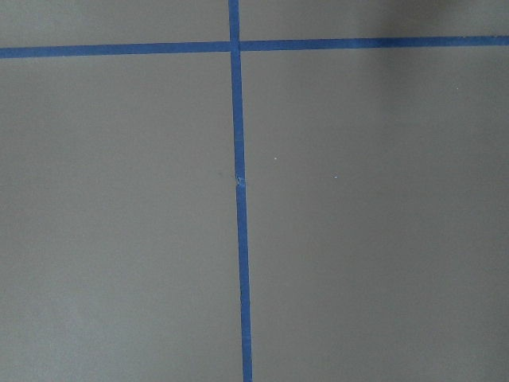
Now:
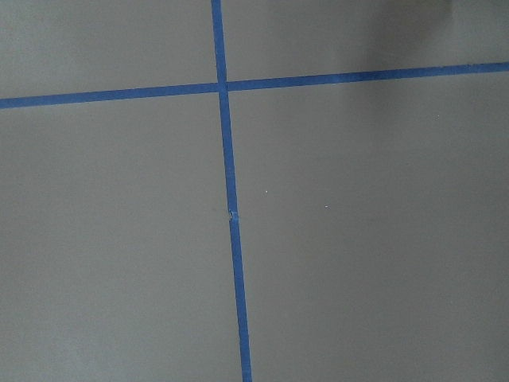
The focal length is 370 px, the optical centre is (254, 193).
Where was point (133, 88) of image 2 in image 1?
[141, 43]
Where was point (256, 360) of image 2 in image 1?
[256, 326]
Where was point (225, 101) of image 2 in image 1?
[237, 61]
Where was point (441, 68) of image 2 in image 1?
[464, 38]
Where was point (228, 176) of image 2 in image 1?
[237, 140]
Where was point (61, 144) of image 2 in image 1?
[65, 99]
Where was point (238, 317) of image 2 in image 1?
[241, 284]
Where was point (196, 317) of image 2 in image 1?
[199, 282]
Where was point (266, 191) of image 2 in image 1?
[274, 158]
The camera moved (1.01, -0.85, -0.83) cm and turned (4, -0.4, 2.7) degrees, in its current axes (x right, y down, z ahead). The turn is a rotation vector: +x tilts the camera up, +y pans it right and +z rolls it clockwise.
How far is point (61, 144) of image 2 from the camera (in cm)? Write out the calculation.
Same point in image 1: (65, 99)
Lens distortion: small
With the camera's turn undone = (65, 99) rotated by (-4, 0.4, -2.7) degrees = (67, 135)
Shift in y = 135 - 144 = -9 px, too small to triangulate
Estimated depth ~ 38.7 cm
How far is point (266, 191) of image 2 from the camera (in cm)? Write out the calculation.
Same point in image 1: (274, 158)
Lens distortion: small
With the camera's turn undone = (274, 158) rotated by (-4, 0.4, -2.7) degrees = (275, 183)
Shift in x = 275 - 266 = 9 px, too small to triangulate
Estimated depth ~ 39.5 cm
